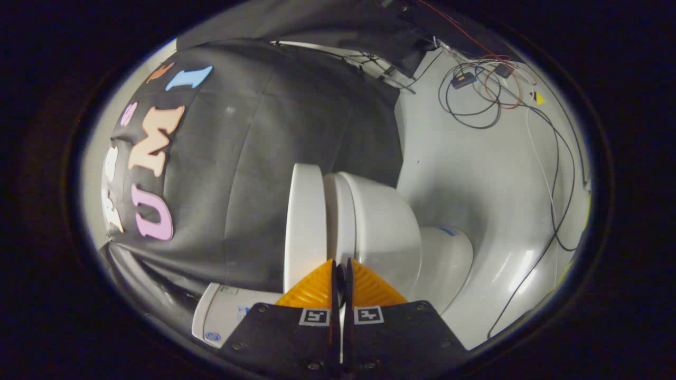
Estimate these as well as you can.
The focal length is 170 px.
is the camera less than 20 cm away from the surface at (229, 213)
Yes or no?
No
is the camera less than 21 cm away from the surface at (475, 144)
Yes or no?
No
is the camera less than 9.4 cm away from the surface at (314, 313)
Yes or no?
Yes
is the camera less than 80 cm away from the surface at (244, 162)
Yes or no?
Yes
